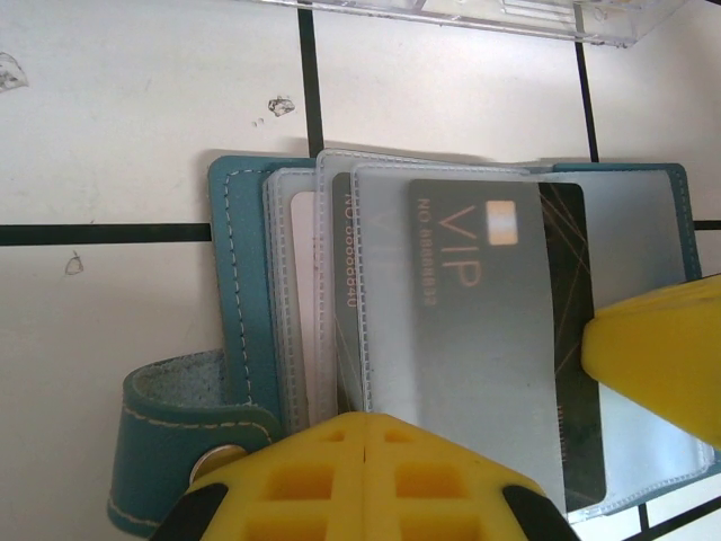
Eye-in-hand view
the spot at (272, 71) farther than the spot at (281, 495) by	3.4 cm
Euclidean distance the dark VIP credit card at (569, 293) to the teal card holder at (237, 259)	8.6 cm
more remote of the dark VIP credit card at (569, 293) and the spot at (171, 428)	the dark VIP credit card at (569, 293)
